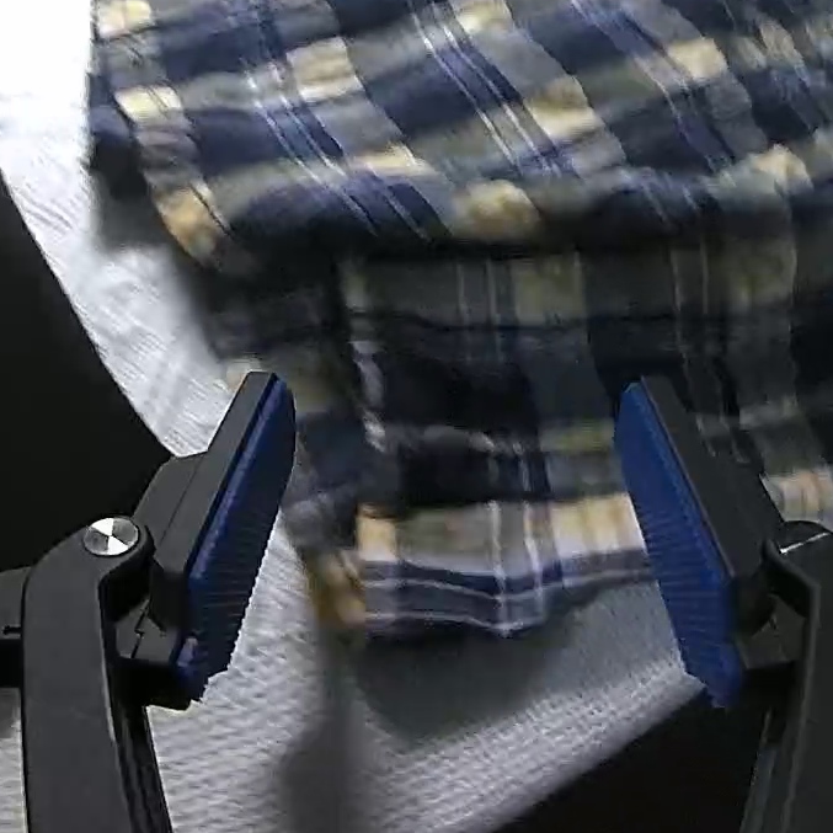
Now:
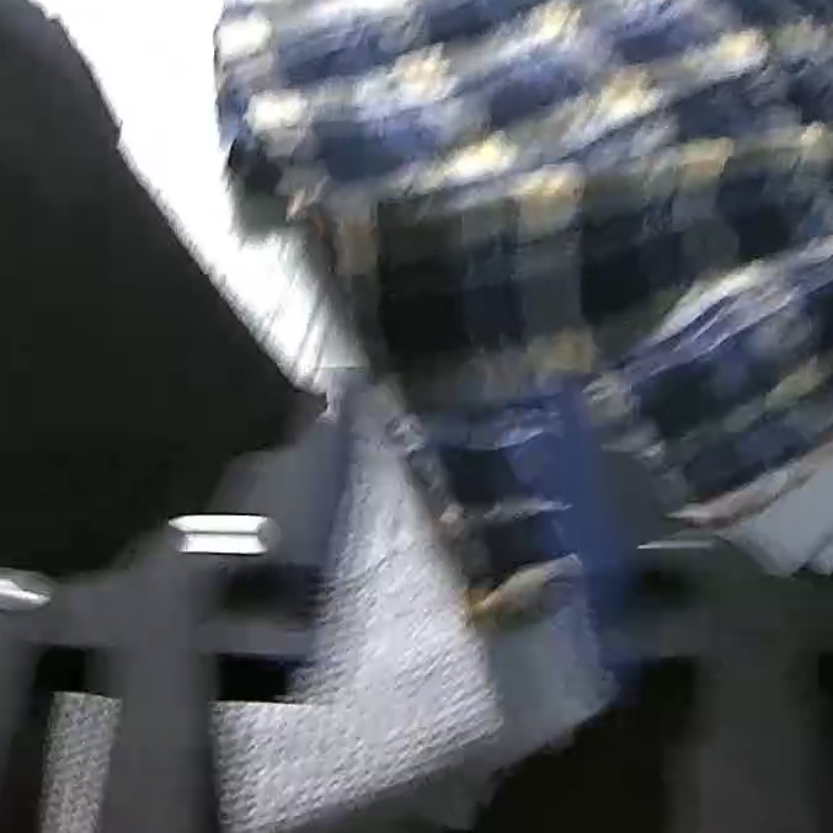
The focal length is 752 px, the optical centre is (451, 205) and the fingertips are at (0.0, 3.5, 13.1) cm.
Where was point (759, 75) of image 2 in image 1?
[718, 87]
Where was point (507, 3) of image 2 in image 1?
out of view
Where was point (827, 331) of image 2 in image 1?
[804, 374]
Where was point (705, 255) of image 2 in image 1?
[655, 292]
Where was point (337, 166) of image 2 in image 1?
[217, 167]
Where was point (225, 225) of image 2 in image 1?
[84, 229]
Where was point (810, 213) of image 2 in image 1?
[787, 241]
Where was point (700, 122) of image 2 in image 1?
[650, 140]
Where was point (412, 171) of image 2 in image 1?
[304, 179]
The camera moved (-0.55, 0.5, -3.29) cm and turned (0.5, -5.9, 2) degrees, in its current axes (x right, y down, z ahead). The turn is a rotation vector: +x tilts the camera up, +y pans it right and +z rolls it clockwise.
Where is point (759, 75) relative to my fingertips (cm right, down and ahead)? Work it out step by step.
Same point in image 1: (718, 87)
Lens distortion: too large to triangulate
Depth by eye ≈ 21.8 cm
Right of the camera ≈ 9.6 cm
Down from the camera ≈ -4.0 cm
Offset = (right, down, depth) - fingertips = (9.6, -4.0, 21.8) - (0.0, 3.5, 13.1) = (9.6, -7.5, 8.7) cm
Between the fingers? no
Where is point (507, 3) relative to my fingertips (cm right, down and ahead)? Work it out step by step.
Same point in image 1: out of view, so can't triangulate
Depth by eye ≈ 23.8 cm
Right of the camera ≈ 1.8 cm
Down from the camera ≈ -6.6 cm
Offset = (right, down, depth) - fingertips = (1.8, -6.6, 23.8) - (0.0, 3.5, 13.1) = (1.8, -10.1, 10.7) cm
Between the fingers? no
